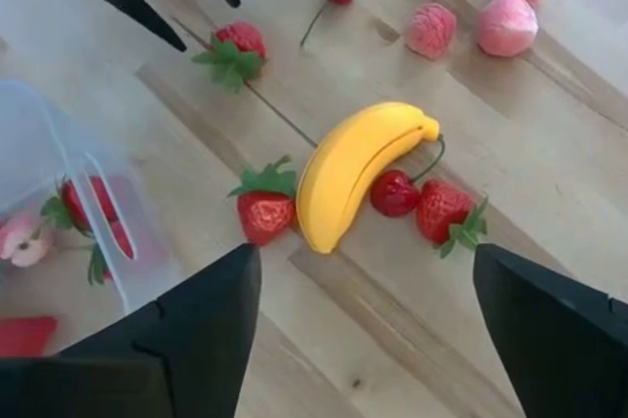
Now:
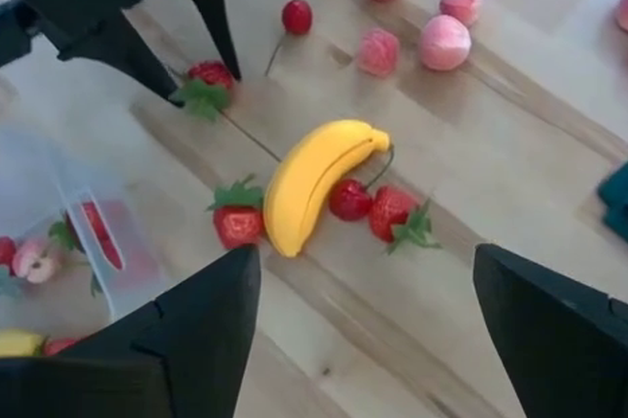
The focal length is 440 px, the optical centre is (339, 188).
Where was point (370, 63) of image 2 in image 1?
[423, 42]
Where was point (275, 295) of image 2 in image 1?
[302, 295]
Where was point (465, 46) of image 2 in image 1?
[533, 30]
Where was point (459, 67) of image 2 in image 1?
[519, 54]
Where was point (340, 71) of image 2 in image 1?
[385, 49]
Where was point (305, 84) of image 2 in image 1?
[345, 60]
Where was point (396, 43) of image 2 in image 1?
[453, 21]
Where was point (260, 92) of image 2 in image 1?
[292, 65]
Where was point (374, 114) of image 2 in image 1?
[422, 100]
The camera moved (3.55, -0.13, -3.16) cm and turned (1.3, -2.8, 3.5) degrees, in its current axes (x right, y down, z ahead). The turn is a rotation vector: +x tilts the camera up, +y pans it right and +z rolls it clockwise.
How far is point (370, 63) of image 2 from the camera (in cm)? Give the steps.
In image 1: (423, 42)
Lens distortion: small
Corrected for the turn = (423, 42) rotated by (-1.3, 2.8, -3.5) degrees = (436, 46)
Parallax in x = 436 - 370 = 66 px
Pixels from centre = 436 - 339 = 97 px
Depth = (focal length * move right - pixels from centre * move ahead) / parallax = (440 * 3.55 - 97 * (-3.16)) / 66 = (1562 - (-306.52)) / 66 = 1868.52 / 66 = 28.3 cm
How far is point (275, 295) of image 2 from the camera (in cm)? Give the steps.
In image 1: (302, 295)
Lens distortion: small
Corrected for the turn = (302, 295) rotated by (-1.3, 2.8, -3.5) degrees = (330, 307)
Parallax in x = 330 - 275 = 55 px
Pixels from centre = 330 - 339 = -9 px
Depth = (focal length * move right - pixels from centre * move ahead) / parallax = (440 * 3.55 - (-9) * (-3.16)) / 55 = (1562 - 28.44) / 55 = 1533.56 / 55 = 27.9 cm
